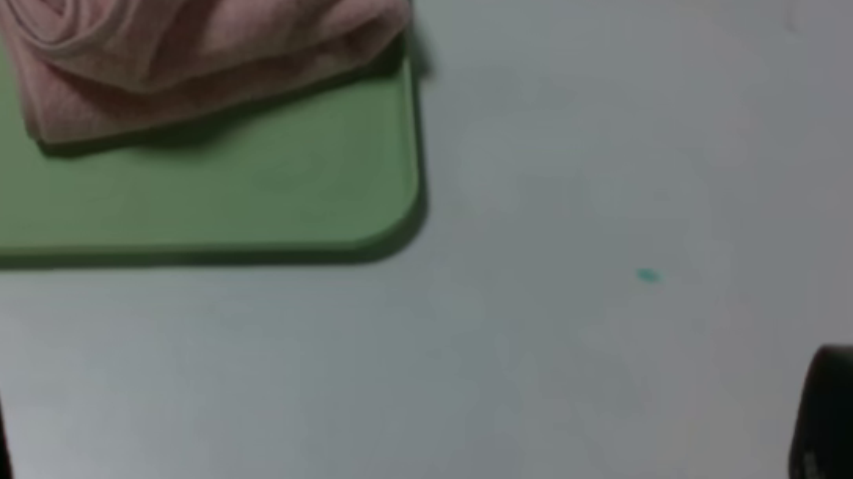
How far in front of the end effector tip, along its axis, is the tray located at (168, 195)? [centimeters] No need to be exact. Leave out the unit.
29
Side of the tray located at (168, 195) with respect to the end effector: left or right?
left
